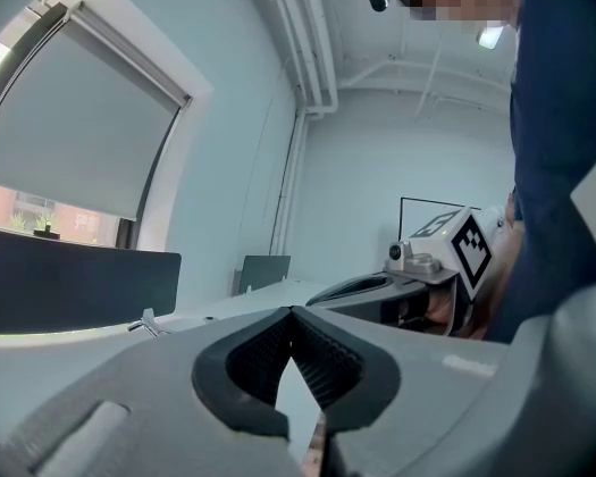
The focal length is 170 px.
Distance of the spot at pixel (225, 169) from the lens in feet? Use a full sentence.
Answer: In camera coordinates, the spot at pixel (225, 169) has a depth of 2.8 feet.
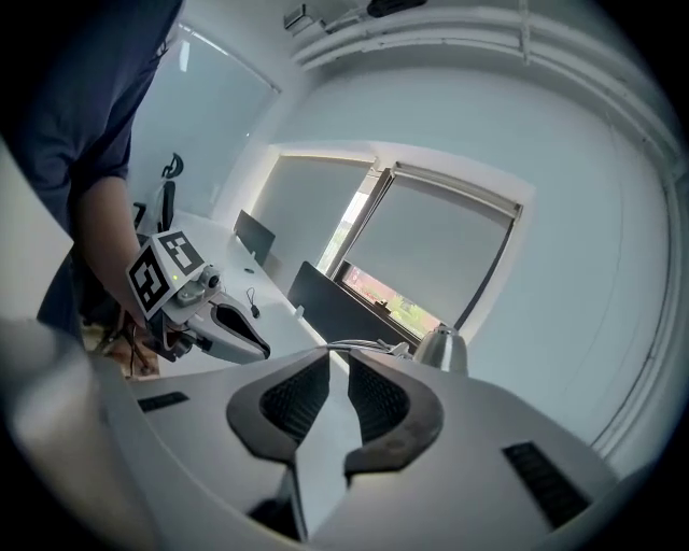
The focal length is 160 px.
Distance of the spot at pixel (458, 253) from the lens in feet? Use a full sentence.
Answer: In camera coordinates, the spot at pixel (458, 253) has a depth of 2.3 feet.
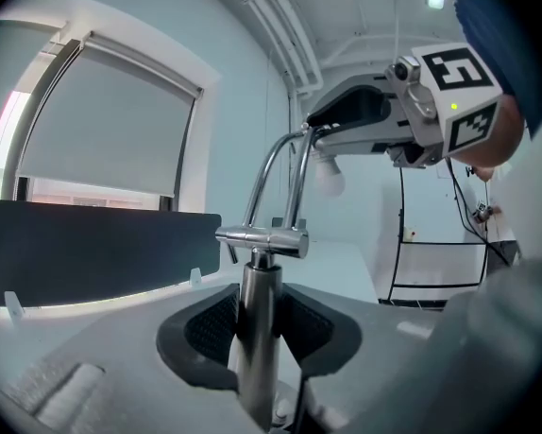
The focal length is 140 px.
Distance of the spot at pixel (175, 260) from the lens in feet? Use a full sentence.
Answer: In camera coordinates, the spot at pixel (175, 260) has a depth of 1.3 feet.
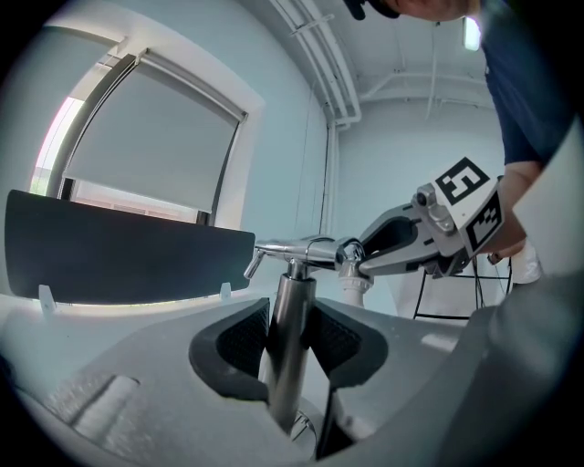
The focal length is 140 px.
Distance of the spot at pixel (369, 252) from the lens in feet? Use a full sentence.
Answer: In camera coordinates, the spot at pixel (369, 252) has a depth of 0.6 feet.
